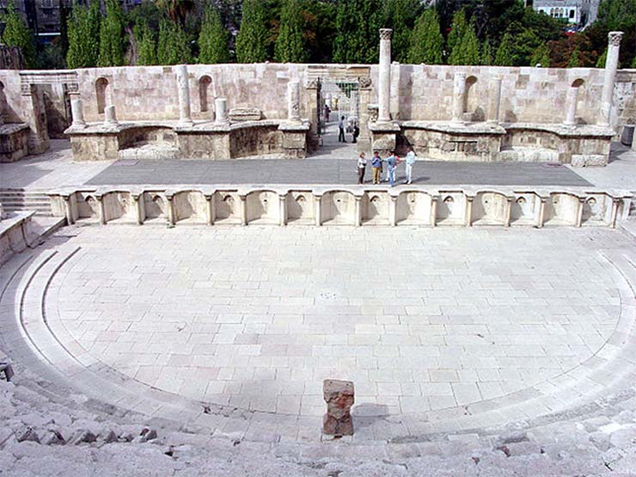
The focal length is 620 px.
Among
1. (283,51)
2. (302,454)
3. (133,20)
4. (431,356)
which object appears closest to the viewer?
(302,454)

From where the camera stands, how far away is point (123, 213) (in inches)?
627

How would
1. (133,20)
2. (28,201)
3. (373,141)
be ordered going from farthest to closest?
(133,20) > (373,141) > (28,201)

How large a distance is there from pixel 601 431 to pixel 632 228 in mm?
9731

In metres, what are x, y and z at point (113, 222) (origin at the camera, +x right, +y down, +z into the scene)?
(-5.15, -0.41, 15.66)

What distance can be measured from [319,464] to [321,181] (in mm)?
13614

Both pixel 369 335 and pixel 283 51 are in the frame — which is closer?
pixel 369 335

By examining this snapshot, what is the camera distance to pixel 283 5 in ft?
162

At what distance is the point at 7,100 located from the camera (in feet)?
76.9

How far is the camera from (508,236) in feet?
47.9

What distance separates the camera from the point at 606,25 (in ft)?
142

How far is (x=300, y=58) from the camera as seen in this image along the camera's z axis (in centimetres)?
4012

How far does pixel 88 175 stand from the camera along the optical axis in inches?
782

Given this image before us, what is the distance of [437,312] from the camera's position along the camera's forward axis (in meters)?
10.8

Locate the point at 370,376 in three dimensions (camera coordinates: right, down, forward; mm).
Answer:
(752, 1969, 8875)

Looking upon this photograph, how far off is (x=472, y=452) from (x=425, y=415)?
7.49ft

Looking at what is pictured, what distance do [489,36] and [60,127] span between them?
1494 inches

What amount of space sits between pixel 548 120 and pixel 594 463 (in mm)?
20172

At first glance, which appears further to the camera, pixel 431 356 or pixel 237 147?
pixel 237 147

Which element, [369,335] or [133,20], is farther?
[133,20]

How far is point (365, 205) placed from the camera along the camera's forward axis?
51.1ft

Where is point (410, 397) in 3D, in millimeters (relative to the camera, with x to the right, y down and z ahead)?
(1243, 2139, 8391)

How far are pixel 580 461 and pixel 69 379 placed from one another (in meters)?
6.74
